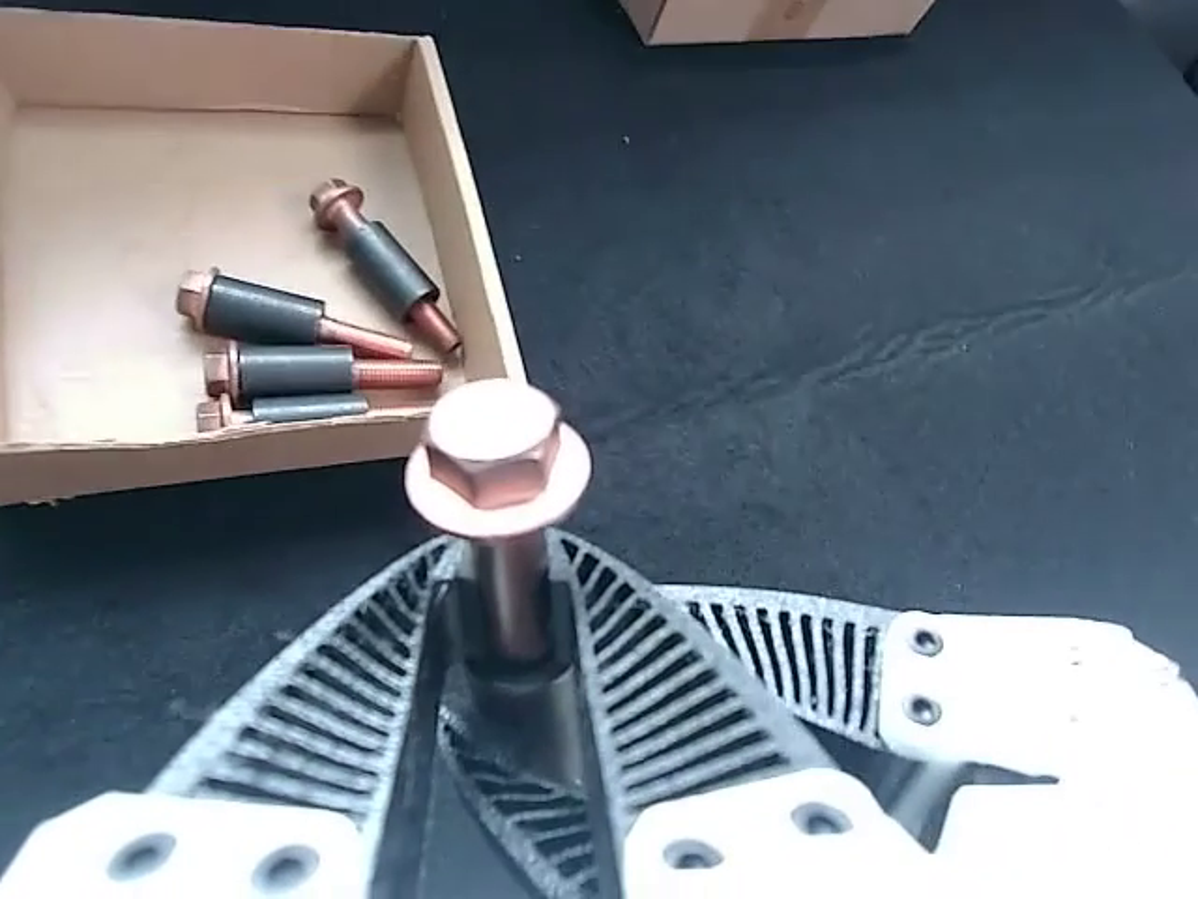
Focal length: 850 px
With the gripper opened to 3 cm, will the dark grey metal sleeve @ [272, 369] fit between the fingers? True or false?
True.
